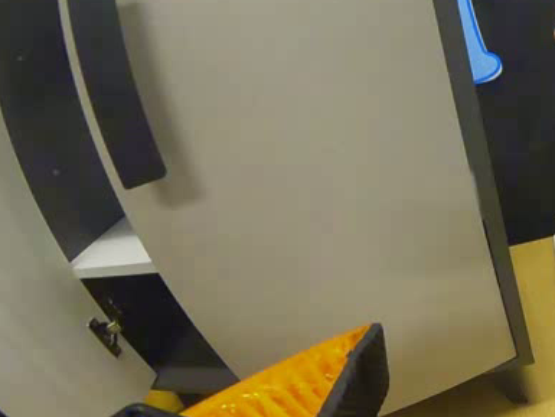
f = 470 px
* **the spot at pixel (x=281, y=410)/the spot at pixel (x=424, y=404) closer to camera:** The spot at pixel (x=281, y=410).
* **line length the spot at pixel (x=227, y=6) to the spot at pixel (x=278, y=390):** 9.8 inches.
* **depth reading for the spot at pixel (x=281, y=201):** 12.8 inches.
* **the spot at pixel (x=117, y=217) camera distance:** 24.0 inches.
